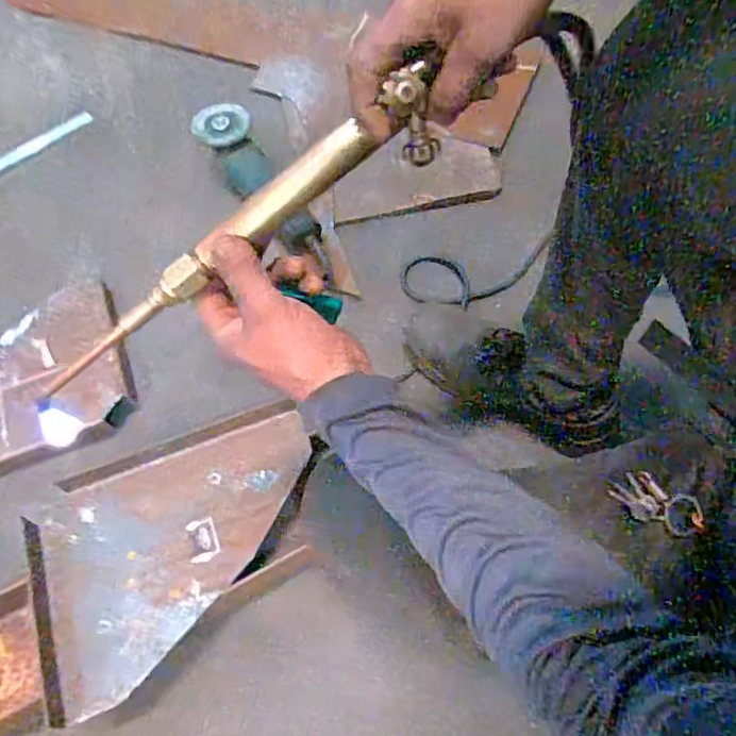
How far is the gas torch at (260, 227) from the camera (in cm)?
40.6
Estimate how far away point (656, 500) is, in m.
0.458
